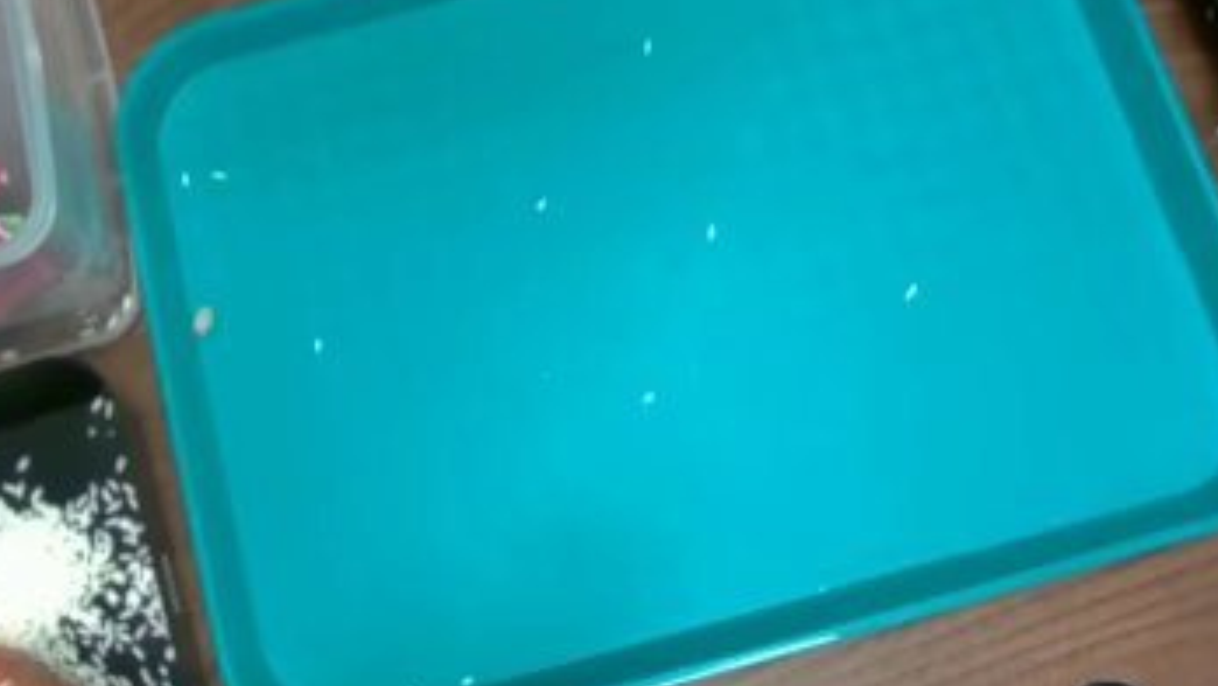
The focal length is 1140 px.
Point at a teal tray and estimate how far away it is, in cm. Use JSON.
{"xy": [687, 232], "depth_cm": 45.5}
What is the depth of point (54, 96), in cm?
39.3
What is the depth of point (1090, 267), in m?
0.444
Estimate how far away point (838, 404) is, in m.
0.438
